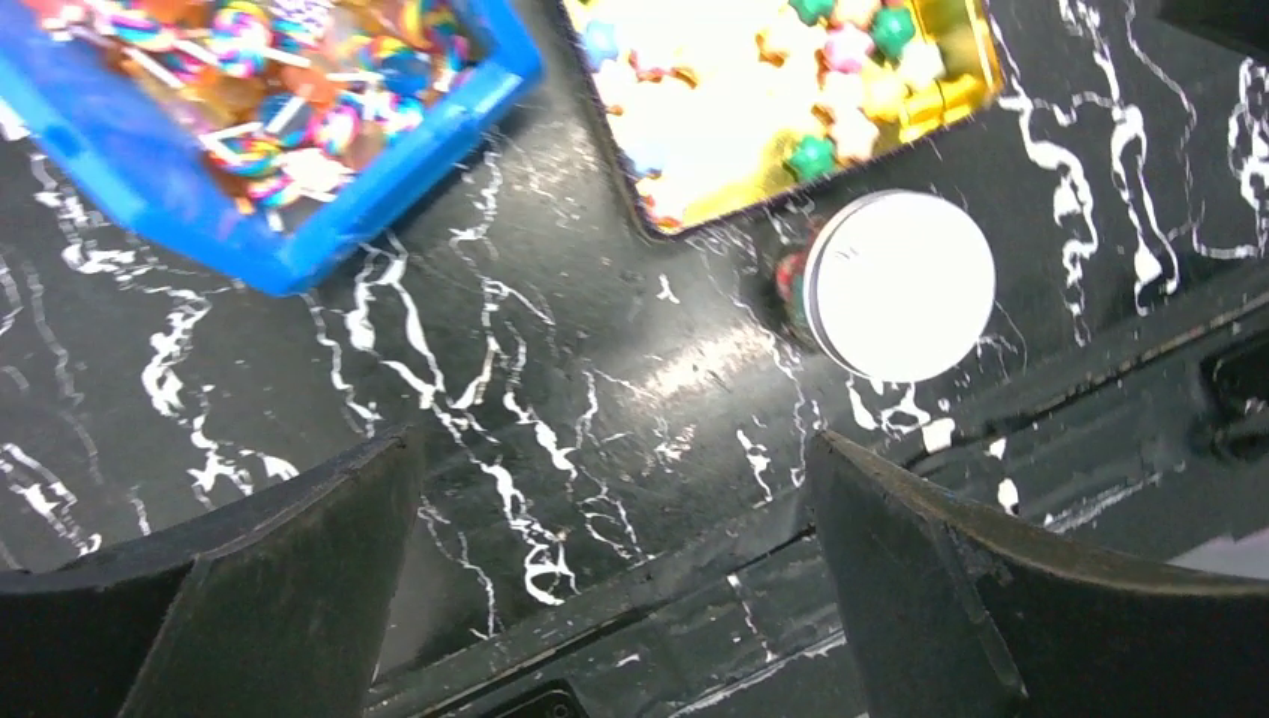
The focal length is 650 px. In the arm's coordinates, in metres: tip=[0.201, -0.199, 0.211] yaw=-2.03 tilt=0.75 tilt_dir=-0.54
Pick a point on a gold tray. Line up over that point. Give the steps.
Gold tray: pixel (725, 115)
Spot straight below the gripper: (590, 348)
Offset right in the image ≈ 0.067 m
Offset up in the image ≈ 0.119 m
Image right, in the arm's axes = (cos(yaw), sin(yaw)) = (cos(-2.03), sin(-2.03)) = (-0.443, -0.896)
Image up, in the arm's axes = (-sin(yaw), cos(yaw)) = (0.896, -0.443)
Move = offset right × image right + offset up × image up = 0.067 × (-0.443, -0.896) + 0.119 × (0.896, -0.443) = (0.077, -0.113) m
Target = tip + move = (0.201, -0.199) + (0.077, -0.113) = (0.278, -0.312) m
Length of the move = √(0.077² + (-0.113)²) = 0.137 m
Lined up to begin with (within 0.02 m)? 0.137 ≥ 0.02, so no
